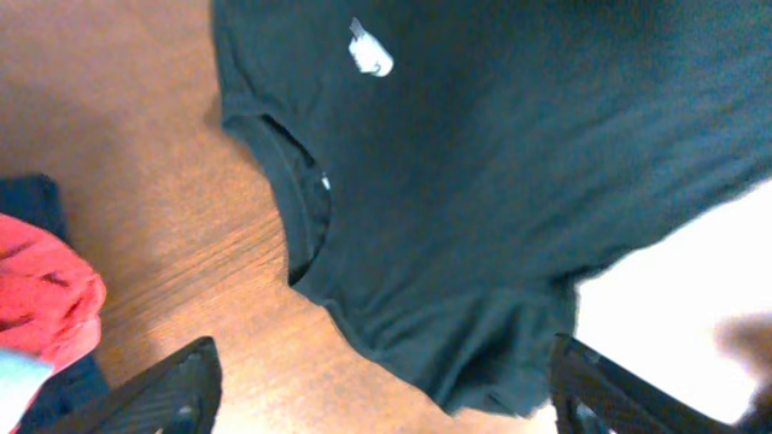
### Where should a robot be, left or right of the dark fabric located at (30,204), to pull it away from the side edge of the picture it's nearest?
right

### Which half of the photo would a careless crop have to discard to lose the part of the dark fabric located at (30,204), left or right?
left

